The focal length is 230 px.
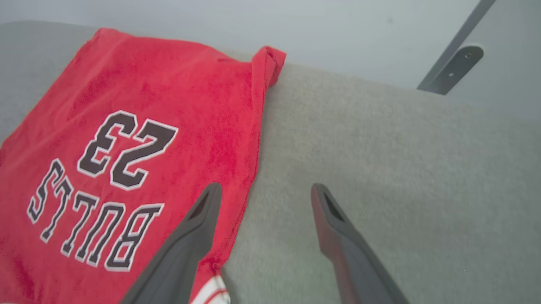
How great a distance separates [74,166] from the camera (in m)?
0.236

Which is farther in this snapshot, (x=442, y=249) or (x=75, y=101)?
(x=75, y=101)

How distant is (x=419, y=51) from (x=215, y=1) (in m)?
0.383

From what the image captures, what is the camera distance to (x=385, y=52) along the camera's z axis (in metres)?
0.429

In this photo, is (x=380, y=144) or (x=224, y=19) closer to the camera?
(x=380, y=144)

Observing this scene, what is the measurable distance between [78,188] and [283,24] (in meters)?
0.424

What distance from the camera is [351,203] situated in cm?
20.5

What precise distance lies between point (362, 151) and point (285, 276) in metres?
0.138

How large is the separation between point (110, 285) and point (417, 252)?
264 millimetres

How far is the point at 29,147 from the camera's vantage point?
258 mm

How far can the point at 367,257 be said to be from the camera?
7.0 cm

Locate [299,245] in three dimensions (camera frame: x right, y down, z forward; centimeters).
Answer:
(2.5, 8.1, 19.4)

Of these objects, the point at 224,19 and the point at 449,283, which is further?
the point at 224,19

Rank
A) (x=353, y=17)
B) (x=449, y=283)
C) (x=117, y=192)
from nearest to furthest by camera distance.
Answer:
(x=449, y=283) → (x=117, y=192) → (x=353, y=17)

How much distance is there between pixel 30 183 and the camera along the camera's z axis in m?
0.238

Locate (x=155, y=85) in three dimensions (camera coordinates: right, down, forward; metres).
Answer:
(-0.137, -0.079, 0.273)

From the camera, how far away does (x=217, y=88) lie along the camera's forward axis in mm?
260

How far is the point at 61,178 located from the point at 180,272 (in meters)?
0.260

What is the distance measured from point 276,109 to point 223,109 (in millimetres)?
59

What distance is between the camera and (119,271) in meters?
0.190

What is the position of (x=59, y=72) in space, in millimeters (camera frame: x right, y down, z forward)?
(-330, -125, 347)

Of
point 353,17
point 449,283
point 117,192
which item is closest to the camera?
point 449,283

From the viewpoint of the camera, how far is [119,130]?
250 mm
